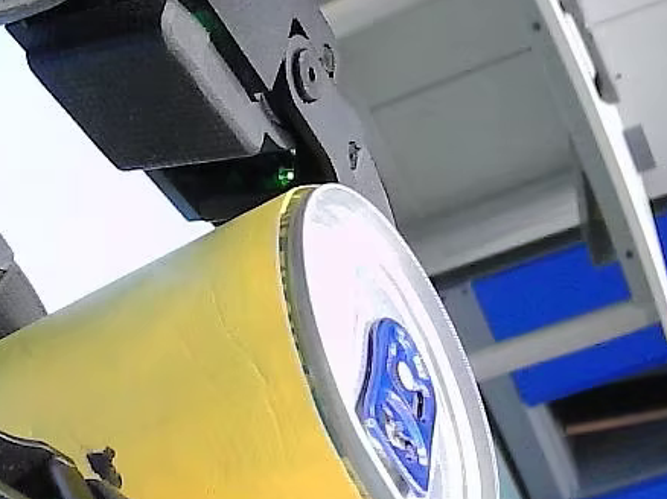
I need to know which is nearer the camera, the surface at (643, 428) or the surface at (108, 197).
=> surface at (108, 197)
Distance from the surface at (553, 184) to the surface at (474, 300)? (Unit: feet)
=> 1.3
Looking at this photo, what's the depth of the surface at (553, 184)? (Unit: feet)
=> 8.5
